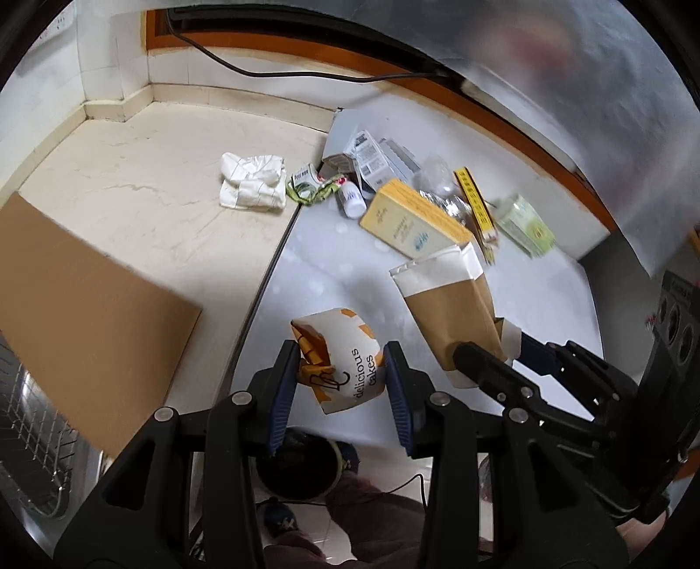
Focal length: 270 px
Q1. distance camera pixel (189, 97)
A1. About 34.4 cm

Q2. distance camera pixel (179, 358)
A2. About 16.2 cm

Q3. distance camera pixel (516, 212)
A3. About 35.0 cm

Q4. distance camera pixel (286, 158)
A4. About 32.4 cm

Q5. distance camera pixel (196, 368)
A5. About 16.6 cm

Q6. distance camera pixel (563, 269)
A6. About 41.1 cm

